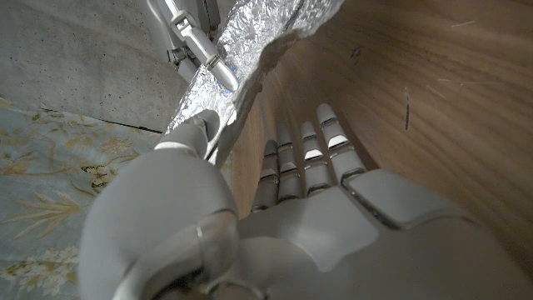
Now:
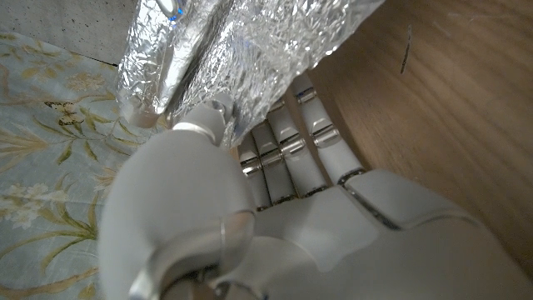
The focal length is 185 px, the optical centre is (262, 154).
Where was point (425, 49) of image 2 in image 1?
[423, 108]
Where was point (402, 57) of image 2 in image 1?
[404, 114]
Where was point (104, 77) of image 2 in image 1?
[132, 139]
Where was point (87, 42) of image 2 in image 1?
[119, 110]
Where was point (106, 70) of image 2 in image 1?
[134, 133]
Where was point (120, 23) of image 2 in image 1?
[147, 92]
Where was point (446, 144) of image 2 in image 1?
[465, 199]
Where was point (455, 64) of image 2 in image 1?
[455, 123]
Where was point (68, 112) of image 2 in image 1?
[100, 174]
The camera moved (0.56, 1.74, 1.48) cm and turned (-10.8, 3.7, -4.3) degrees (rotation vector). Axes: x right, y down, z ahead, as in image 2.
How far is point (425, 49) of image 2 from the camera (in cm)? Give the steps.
Same point in image 1: (423, 108)
Lens distortion: small, but non-square pixels can throw off triangulation
Depth ≈ 13.4 cm
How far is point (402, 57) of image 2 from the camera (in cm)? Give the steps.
Same point in image 1: (404, 114)
Lens distortion: small, but non-square pixels can throw off triangulation
Depth ≈ 14.7 cm
